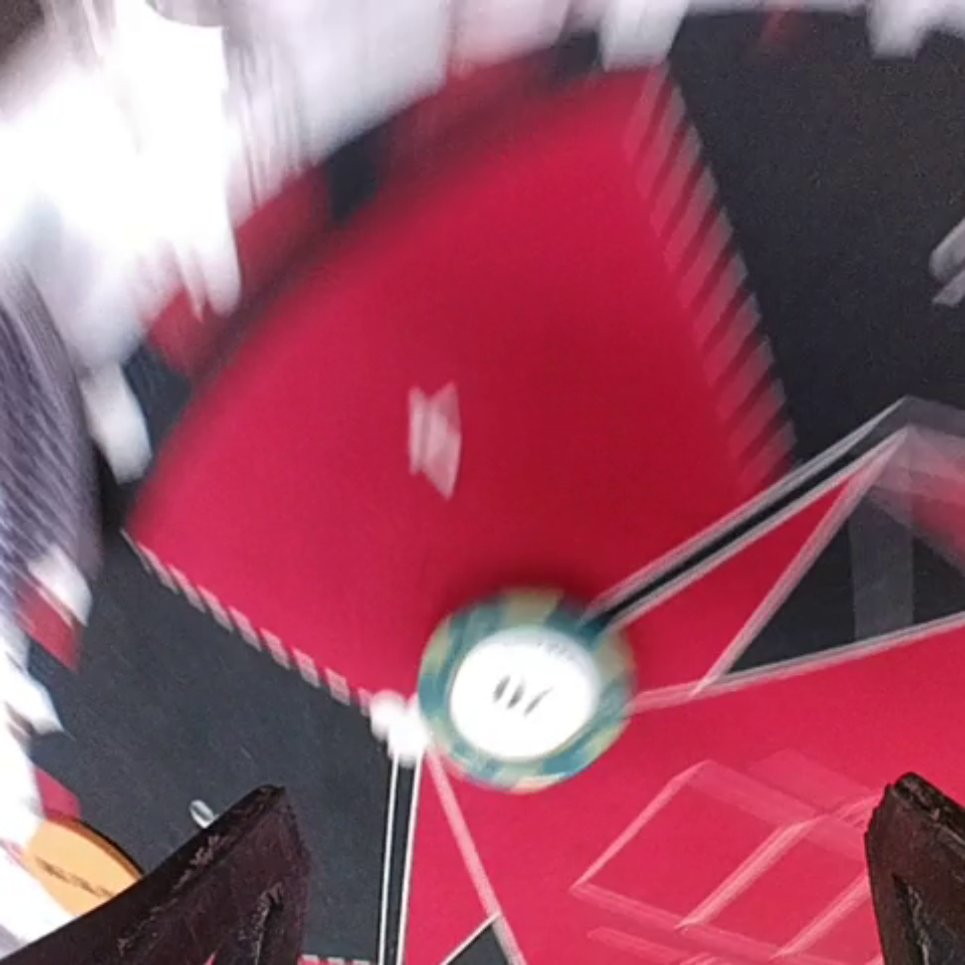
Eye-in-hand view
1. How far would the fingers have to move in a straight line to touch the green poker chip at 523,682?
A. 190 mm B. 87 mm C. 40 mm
C.
